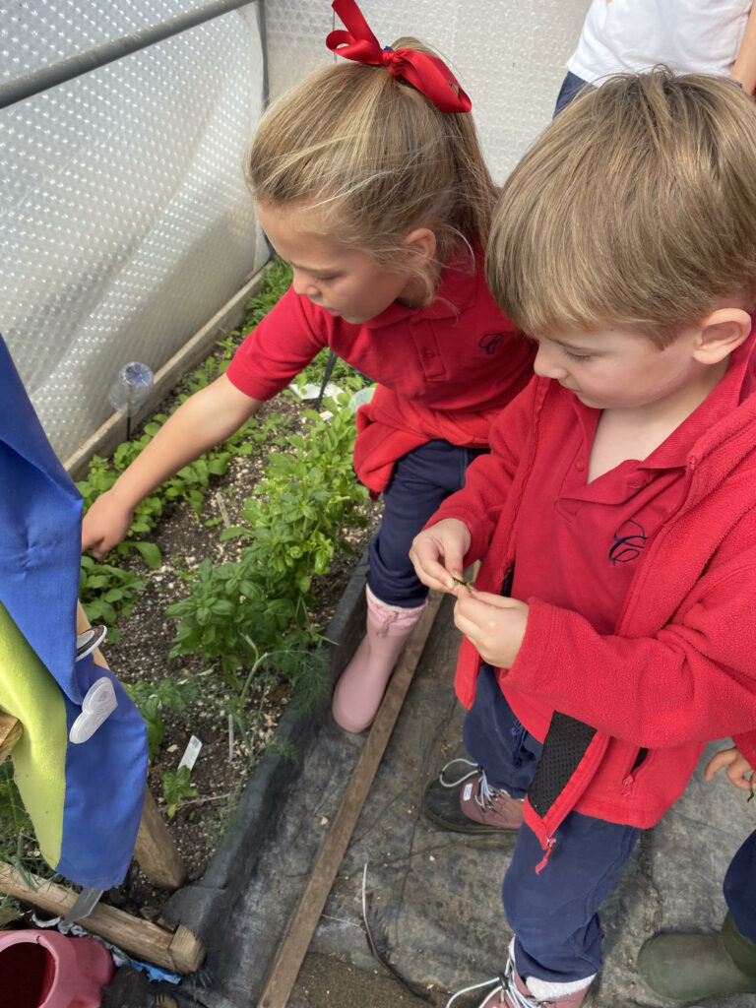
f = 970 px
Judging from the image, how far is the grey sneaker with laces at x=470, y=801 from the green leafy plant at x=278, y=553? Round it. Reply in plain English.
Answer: It comes to 0.4 metres.
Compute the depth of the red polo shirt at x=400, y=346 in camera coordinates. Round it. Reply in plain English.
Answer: It's about 1.1 metres away.
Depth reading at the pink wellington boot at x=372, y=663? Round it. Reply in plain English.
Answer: Roughly 1.5 metres from the viewpoint.
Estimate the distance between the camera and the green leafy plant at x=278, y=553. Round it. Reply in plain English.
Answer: Roughly 1.4 metres from the viewpoint.
